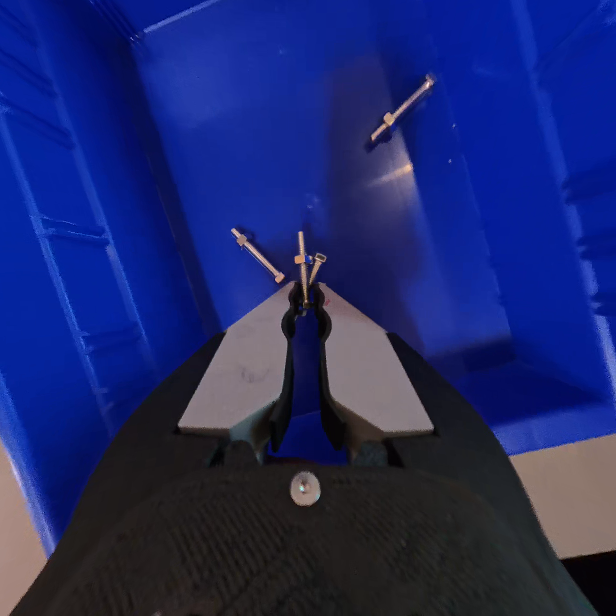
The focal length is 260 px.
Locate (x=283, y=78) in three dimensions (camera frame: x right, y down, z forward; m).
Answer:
(-0.015, -0.140, 0.157)

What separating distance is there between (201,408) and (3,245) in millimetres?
88

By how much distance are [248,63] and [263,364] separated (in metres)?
0.186

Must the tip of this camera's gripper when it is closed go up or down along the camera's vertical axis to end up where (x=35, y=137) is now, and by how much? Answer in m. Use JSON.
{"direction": "up", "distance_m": 0.054}

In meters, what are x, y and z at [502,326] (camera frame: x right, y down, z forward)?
(0.118, 0.011, 0.157)

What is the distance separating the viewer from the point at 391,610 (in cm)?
3.7

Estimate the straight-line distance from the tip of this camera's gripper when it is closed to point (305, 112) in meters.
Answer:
0.105

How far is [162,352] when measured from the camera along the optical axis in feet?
0.443

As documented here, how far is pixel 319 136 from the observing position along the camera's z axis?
158 mm

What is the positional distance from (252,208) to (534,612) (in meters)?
0.181

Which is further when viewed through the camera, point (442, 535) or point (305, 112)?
point (305, 112)

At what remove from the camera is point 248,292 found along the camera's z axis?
17.0 cm

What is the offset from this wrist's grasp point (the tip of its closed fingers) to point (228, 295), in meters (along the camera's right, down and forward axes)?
(-0.052, 0.006, 0.019)

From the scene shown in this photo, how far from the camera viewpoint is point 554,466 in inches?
6.35

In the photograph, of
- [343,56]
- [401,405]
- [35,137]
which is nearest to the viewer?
[401,405]

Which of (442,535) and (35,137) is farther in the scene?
(35,137)

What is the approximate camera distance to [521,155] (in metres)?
0.116

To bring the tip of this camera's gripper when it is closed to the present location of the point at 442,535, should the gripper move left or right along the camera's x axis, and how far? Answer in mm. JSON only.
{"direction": "right", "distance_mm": 24}

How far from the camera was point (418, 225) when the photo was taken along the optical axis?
157 mm

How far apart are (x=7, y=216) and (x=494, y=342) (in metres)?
0.234

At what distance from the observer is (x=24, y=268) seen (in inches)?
3.52

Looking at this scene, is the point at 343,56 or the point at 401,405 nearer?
the point at 401,405

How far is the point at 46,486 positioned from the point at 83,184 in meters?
0.120

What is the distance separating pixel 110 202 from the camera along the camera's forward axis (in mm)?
130

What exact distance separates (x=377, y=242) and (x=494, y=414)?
10.9 centimetres

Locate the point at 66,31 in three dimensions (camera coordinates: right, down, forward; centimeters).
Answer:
(-12.4, -14.1, 13.2)

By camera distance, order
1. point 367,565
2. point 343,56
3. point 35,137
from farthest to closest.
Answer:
point 343,56, point 35,137, point 367,565
